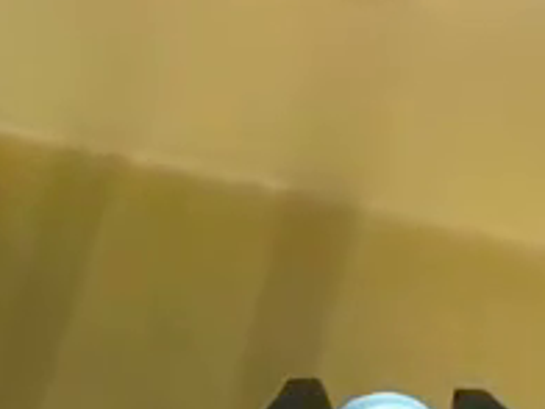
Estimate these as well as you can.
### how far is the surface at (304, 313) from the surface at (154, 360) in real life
Roughly 2.7 centimetres.

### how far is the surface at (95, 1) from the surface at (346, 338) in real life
Roughly 6.8 centimetres.

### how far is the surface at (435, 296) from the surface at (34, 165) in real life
Roughly 7.7 centimetres.

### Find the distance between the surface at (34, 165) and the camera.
Maybe 17.0 centimetres.

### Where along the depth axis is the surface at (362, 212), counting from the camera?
16.4 centimetres, roughly.

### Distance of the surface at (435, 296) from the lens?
15.8 centimetres from the camera.

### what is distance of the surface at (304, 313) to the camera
15.8 centimetres from the camera.

